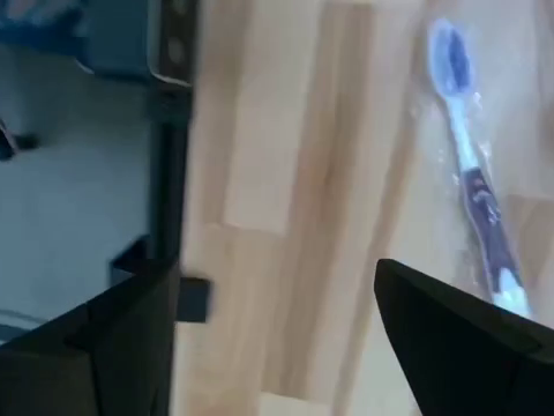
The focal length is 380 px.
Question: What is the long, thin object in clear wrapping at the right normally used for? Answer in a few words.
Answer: Cleaning teeth

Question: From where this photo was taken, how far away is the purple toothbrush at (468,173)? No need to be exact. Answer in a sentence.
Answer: It's about 7 in away.

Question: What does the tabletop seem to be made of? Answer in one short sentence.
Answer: The tabletop seems to be made of light-coloured wood.

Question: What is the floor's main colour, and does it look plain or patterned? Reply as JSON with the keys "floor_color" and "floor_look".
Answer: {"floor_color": "grey", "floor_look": "plain"}

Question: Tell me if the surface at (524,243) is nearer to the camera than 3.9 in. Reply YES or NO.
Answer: NO

